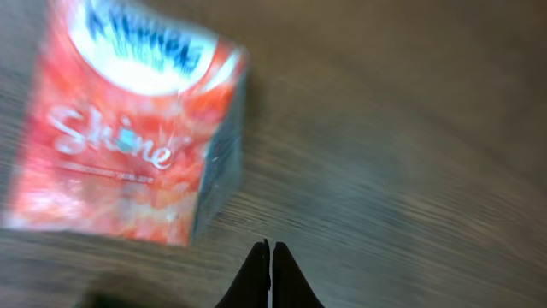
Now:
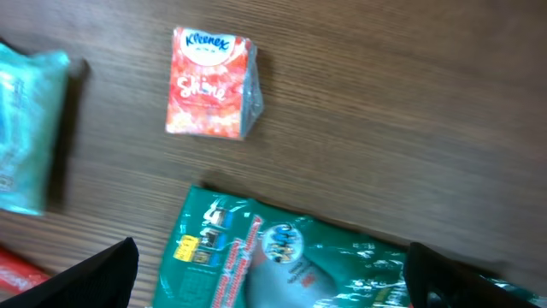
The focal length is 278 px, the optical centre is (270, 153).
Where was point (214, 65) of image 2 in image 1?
[155, 96]
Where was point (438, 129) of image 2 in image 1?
[449, 223]
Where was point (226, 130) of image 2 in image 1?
[162, 233]
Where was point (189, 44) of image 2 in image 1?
[98, 35]
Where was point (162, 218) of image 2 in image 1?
out of view
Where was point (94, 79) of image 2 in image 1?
out of view
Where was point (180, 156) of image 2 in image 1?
[48, 247]
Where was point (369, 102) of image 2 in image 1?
[385, 181]
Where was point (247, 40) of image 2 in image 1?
[238, 58]
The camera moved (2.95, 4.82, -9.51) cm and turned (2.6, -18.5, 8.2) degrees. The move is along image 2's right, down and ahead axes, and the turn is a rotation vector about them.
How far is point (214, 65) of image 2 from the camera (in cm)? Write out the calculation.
Match in image 1: (155, 96)
Lens distortion: small
Corrected for the turn = (155, 96) rotated by (-2.6, 18.5, -8.2) degrees = (246, 122)
Parallax in y = 122 − 65 = 57 px
Pixels from centre = 122 − 153 = -31 px
Depth = (focal length × move down − pixels from centre × move ahead) ÷ parallax = (278 × 4.82 − (-31) × (-9.51)) ÷ 57 = (1339.96 − 294.81) ÷ 57 = 1045.15 ÷ 57 = 18.3 cm
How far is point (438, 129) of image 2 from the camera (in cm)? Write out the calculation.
Match in image 1: (449, 223)
Lens distortion: small
Corrected for the turn = (449, 223) rotated by (-2.6, 18.5, -8.2) degrees = (635, 220)
Parallax in x = 635 − 438 = 197 px
Pixels from centre = 635 − 270 = 365 px
Depth = (focal length × move right − pixels from centre × move ahead) ÷ parallax = (278 × 2.95 − 365 × (-9.51)) ÷ 197 = (820.1 − (-3471.15)) ÷ 197 = 4291.25 ÷ 197 = 21.8 cm
